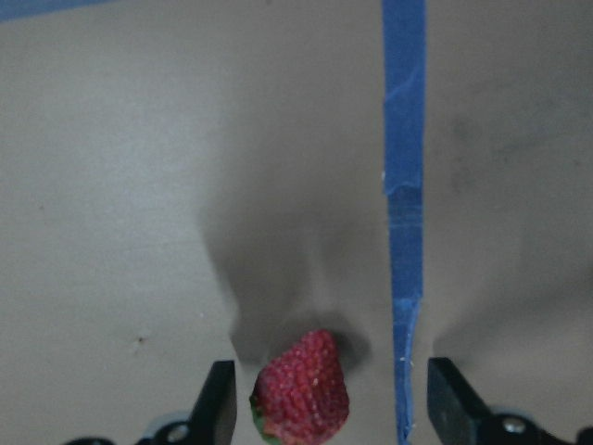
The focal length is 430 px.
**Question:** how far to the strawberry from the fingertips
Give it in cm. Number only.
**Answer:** 3.3

